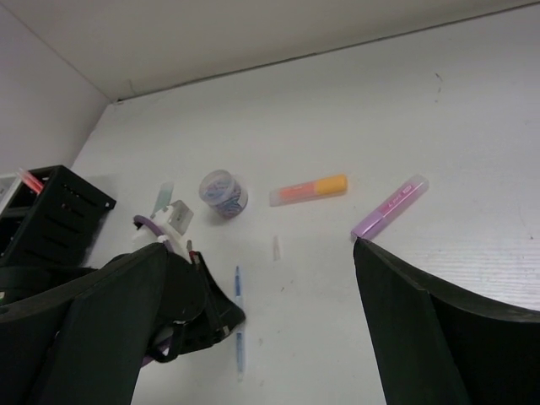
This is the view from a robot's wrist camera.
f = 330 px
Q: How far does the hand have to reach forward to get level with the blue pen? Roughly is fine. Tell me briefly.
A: Roughly 0.05 metres.
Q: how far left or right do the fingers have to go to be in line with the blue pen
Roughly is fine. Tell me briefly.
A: Estimate: 0.03 metres to the left.
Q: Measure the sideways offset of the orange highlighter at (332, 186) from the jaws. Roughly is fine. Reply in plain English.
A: Roughly 0.09 metres to the right for the orange highlighter at (332, 186).
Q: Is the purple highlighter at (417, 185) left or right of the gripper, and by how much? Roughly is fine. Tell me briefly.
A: 0.19 metres to the right or so.
